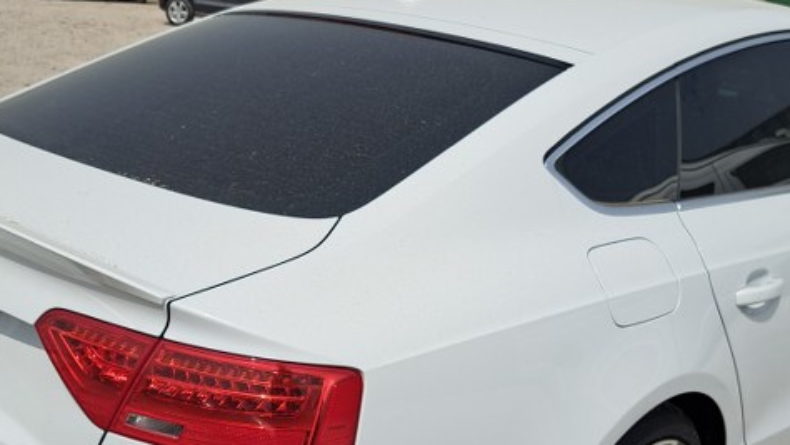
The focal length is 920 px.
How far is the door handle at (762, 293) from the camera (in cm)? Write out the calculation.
Endpoints: (735, 305), (783, 281)
Physical size ≈ 10.0 cm
Size in the image = √((783 - 735)² + (305 - 281)²) = 54 px
Depth = focal length × physical size / size in the image = 920 × 10.0 / 54 = 170.4 cm
